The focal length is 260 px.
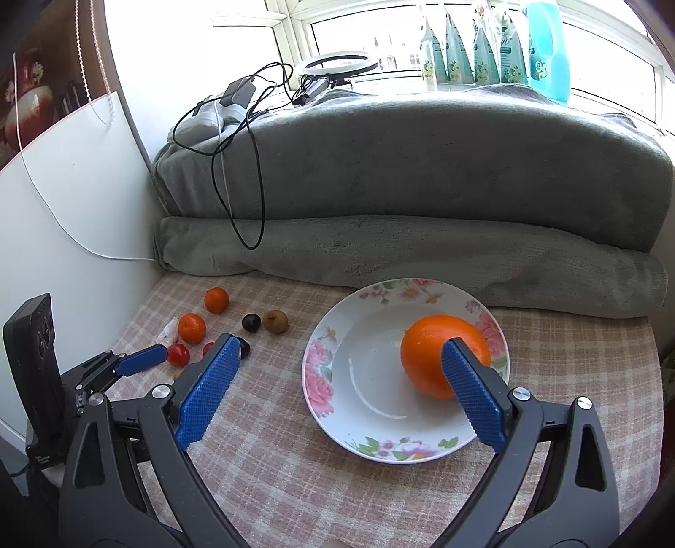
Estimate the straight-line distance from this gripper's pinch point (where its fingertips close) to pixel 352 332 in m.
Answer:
0.124

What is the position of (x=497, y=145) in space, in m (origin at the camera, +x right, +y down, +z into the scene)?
(0.146, -0.111, 0.188)

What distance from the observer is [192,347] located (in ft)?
0.982

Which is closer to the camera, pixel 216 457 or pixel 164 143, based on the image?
pixel 216 457

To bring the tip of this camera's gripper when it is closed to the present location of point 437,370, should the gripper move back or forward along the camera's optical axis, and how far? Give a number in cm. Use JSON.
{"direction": "forward", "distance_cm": 3.9}

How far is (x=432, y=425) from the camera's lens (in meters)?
0.166

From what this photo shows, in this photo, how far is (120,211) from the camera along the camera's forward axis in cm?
35.5

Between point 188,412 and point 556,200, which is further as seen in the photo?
point 556,200

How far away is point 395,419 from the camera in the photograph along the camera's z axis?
18.4 cm

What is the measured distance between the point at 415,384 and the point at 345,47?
3.619 feet

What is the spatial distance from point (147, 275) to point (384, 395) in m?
0.493

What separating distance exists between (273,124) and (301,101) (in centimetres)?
21.3

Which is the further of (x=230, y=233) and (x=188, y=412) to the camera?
(x=230, y=233)

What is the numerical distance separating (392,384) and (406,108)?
0.254 metres

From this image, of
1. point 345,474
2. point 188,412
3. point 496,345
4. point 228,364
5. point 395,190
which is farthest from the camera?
point 395,190

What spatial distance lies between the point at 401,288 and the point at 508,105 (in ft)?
0.709

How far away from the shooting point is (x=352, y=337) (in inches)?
9.73

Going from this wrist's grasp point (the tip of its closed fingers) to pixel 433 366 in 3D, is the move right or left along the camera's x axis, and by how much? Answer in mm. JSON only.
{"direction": "right", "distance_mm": 68}

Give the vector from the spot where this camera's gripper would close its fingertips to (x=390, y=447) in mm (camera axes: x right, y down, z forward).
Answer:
(37, 96, 24)

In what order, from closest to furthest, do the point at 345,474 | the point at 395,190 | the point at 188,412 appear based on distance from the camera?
the point at 188,412
the point at 345,474
the point at 395,190

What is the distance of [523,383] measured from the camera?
177 millimetres

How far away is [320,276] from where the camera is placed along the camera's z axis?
324 mm

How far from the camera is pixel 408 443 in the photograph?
0.154 meters

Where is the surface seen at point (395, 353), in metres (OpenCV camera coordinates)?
(0.054, 0.083, 0.234)

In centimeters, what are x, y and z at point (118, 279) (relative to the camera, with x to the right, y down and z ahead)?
(-42.3, 2.6, 36.6)

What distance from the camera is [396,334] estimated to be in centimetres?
24.8

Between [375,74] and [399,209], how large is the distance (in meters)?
0.788
